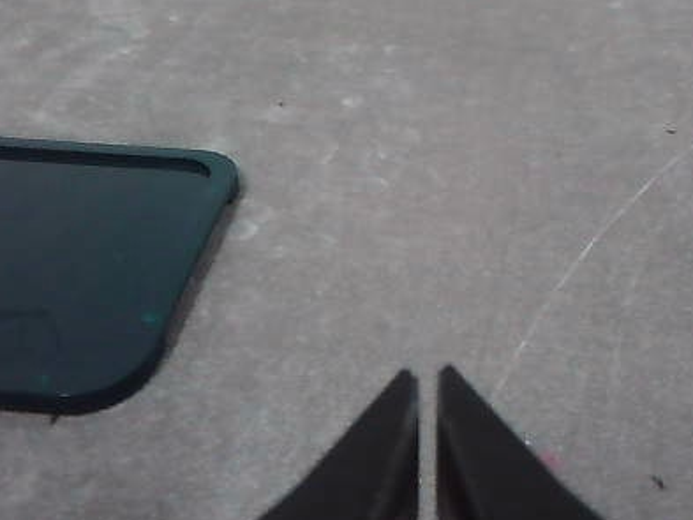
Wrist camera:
[INFO] the black tray near <6, 284> camera depth: 32.2 cm
[INFO] point <173, 120> camera depth: 43.9 cm
[INFO] point <124, 300> camera depth: 31.5 cm
[INFO] point <372, 311> camera depth: 31.6 cm
[INFO] point <533, 212> camera depth: 37.1 cm
[INFO] point <447, 30> camera depth: 55.6 cm
[INFO] farther one between point <187, 87> and point <485, 245>: Point <187, 87>
